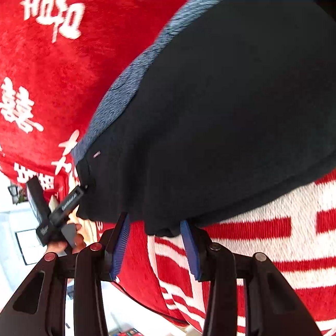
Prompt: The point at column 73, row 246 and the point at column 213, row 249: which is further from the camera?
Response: The point at column 73, row 246.

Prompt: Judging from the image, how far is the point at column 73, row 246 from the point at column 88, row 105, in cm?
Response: About 29.1 cm.

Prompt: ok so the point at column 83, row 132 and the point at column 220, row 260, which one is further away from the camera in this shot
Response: The point at column 83, row 132.

